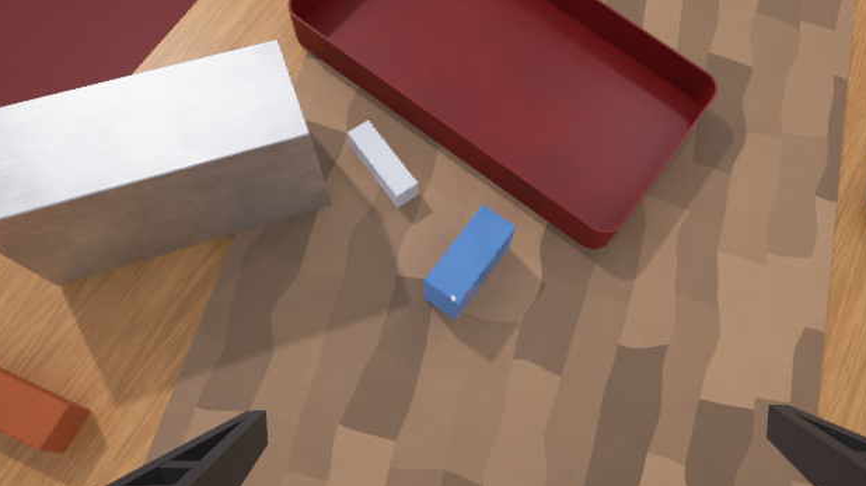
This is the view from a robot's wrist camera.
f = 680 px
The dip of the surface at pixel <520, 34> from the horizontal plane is 0°.
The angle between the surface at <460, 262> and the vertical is 90°.
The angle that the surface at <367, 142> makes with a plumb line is 89°.
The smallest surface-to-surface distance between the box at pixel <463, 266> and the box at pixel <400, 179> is 5 cm.
